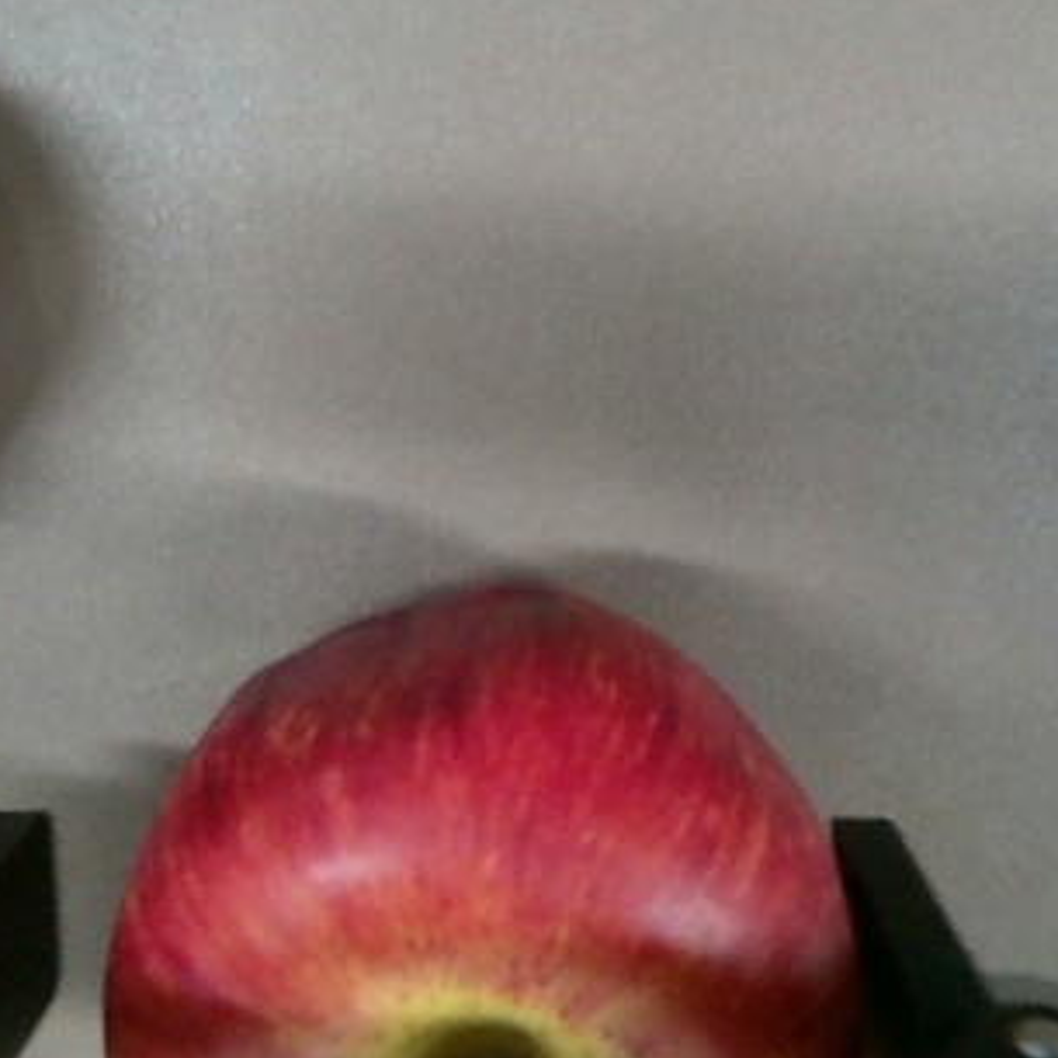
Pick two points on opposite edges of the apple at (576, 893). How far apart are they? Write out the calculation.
Physical span ≈ 6.5 cm
Opposite edges: (126, 893), (841, 893)
Span in the image = 841 − 126 = 715 px
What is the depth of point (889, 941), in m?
0.124
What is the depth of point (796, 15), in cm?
15.9
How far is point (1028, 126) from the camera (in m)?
0.161
